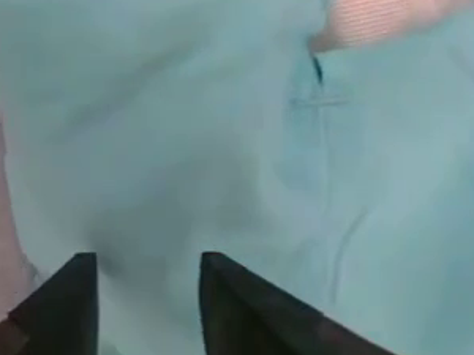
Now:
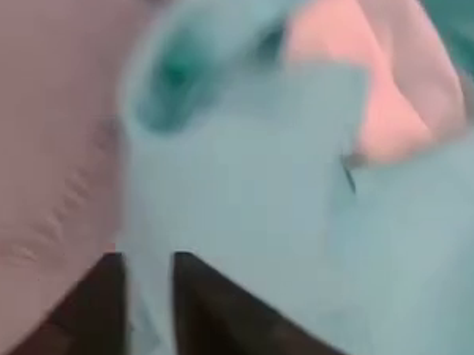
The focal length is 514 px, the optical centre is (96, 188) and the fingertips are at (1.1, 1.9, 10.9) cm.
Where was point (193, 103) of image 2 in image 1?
out of view
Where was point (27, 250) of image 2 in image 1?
out of view
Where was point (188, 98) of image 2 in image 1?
out of view
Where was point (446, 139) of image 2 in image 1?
[456, 12]
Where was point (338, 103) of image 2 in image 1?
out of view
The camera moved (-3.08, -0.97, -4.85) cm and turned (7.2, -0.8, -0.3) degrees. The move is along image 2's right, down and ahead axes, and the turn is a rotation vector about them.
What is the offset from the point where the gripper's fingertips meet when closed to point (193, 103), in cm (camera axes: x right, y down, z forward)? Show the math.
In image 1: out of view, so can't triangulate
Estimated depth ≈ 17.4 cm
Right of the camera = (x − centre x) × depth ÷ focal length = (193 − 96) × 17.4 ÷ 514 = 3.3 cm
Down from the camera = (y − centre y) × depth ÷ focal length = (103 − 188) × 17.4 ÷ 514 = -2.9 cm
Offset = (right, down, depth) − fingertips = (3.3, -2.9, 17.4) − (1.1, 1.9, 10.9) = (2.2, -4.8, 6.5) cm
Between the fingers? no
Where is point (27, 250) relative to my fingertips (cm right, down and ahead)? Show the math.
In image 1: out of view, so can't triangulate
Estimated depth ≈ 22.3 cm
Right of the camera = (x − centre x) × depth ÷ focal length = (27 − 96) × 22.3 ÷ 514 = -3.0 cm
Down from the camera = (y − centre y) × depth ÷ focal length = (250 − 188) × 22.3 ÷ 514 = 2.7 cm
Offset = (right, down, depth) − fingertips = (-3.0, 2.7, 22.3) − (1.1, 1.9, 10.9) = (-4.1, 0.8, 11.4) cm
Between the fingers? no
